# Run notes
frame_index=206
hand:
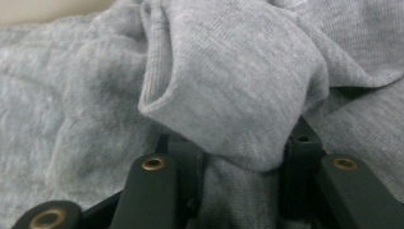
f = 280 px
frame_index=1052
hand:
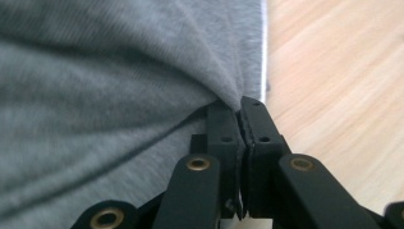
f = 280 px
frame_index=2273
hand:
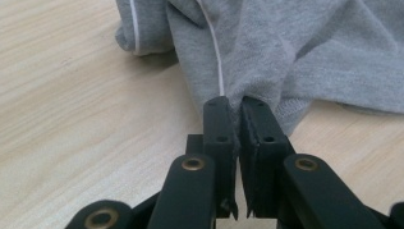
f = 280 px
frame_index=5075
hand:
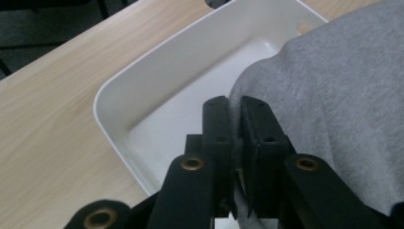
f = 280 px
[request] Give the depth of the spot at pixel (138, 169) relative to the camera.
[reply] 0.341 meters
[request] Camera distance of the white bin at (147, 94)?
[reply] 0.346 meters
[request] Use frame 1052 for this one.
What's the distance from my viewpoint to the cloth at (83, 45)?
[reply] 0.105 meters
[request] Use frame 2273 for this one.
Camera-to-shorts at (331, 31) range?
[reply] 0.169 meters
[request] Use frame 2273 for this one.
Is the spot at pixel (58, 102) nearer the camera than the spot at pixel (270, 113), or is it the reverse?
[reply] The spot at pixel (270, 113)
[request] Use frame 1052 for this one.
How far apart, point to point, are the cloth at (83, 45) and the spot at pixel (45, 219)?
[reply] 0.061 meters
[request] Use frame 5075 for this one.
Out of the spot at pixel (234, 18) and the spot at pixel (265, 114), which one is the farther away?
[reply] The spot at pixel (234, 18)
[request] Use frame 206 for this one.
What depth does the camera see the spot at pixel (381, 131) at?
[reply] 0.092 meters
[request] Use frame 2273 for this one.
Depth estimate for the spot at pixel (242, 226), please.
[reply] 0.144 meters
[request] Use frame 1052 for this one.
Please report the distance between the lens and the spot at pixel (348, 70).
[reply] 0.140 meters
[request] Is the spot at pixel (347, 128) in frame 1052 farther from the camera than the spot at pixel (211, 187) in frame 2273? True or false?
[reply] True
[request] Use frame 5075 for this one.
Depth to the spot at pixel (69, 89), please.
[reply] 0.383 meters
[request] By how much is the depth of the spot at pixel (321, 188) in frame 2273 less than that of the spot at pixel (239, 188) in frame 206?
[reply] 0.022 meters
